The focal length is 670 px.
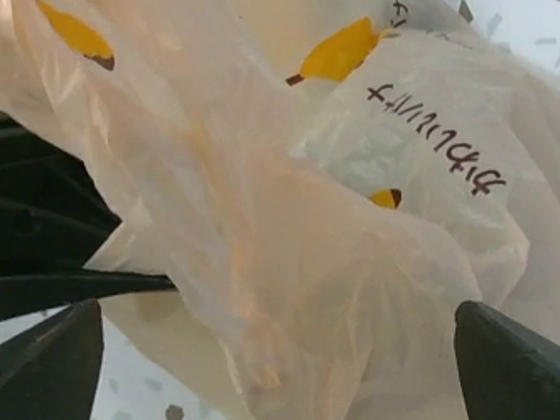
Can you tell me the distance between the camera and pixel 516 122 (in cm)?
23.4

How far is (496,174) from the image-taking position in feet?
0.69

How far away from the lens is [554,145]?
0.24 m

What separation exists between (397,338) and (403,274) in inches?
0.73

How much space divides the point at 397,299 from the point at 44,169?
13.7cm

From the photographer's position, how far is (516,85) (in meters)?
0.24

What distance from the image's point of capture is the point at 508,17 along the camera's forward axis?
369 millimetres

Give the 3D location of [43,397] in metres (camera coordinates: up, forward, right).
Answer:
(-0.032, 0.111, -0.040)

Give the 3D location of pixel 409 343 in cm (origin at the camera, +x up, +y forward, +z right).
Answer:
(-3.7, 18.3, 3.6)

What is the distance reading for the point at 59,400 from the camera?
0.12m

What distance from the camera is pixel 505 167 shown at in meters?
0.21

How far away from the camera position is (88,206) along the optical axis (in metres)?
0.25

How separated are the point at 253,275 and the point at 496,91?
12.2cm

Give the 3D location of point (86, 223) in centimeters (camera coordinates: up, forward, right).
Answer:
(-0.5, 23.7, -6.9)

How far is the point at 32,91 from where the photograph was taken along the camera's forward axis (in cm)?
15.8

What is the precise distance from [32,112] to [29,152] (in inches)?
3.16

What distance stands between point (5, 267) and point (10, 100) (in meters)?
0.07
